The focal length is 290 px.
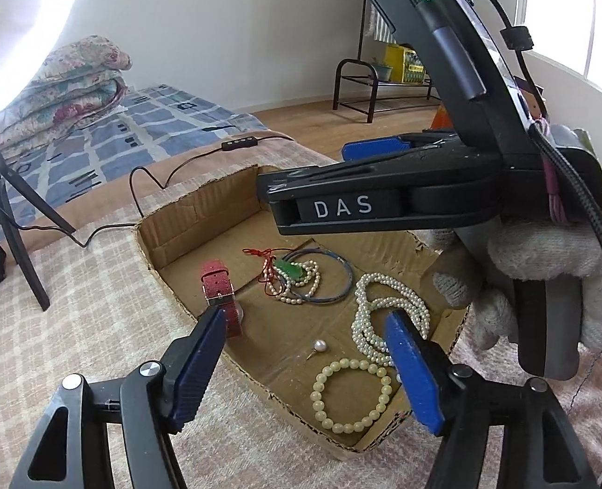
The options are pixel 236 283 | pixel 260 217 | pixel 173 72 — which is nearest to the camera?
pixel 236 283

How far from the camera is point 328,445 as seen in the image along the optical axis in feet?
0.423

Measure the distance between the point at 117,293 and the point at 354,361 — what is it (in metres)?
0.234

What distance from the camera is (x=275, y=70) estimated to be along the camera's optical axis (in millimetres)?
1568

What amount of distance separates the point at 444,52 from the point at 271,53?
1805 millimetres

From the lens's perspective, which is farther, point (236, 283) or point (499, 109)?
point (236, 283)

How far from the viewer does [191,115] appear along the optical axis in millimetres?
728

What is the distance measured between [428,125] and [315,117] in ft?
2.645

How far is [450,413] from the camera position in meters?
0.061

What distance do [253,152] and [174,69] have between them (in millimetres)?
1185

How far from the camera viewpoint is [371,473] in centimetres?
14.5

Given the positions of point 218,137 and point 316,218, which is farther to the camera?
point 218,137

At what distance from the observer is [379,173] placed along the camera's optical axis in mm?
84

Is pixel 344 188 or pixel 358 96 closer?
pixel 344 188

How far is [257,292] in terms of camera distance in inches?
10.02

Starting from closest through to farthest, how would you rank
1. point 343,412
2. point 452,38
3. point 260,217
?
1. point 452,38
2. point 343,412
3. point 260,217

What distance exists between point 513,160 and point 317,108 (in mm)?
1923

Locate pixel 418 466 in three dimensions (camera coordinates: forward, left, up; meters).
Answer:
(0.144, -0.082, -0.158)

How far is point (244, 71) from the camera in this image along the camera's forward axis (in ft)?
4.767

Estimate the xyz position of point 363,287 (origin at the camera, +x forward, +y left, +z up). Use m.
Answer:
(0.248, -0.055, -0.038)

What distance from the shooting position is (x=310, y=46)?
1.591 m

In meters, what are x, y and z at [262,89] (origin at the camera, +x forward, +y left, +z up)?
(1.602, 0.243, 0.973)
